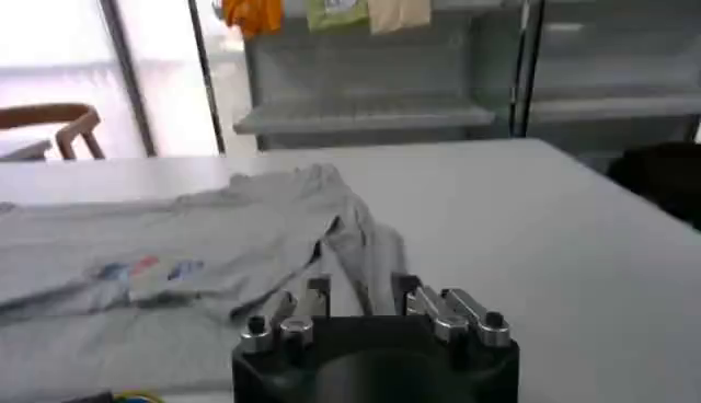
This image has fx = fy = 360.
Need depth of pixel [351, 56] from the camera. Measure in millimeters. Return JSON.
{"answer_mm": 1499}
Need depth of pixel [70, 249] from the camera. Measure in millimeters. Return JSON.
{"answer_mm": 422}
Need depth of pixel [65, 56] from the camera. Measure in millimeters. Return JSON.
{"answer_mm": 1785}
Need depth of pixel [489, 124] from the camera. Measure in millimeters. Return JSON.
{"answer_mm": 1257}
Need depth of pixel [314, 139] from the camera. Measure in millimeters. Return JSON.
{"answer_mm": 1627}
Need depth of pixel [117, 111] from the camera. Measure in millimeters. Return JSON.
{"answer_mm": 1891}
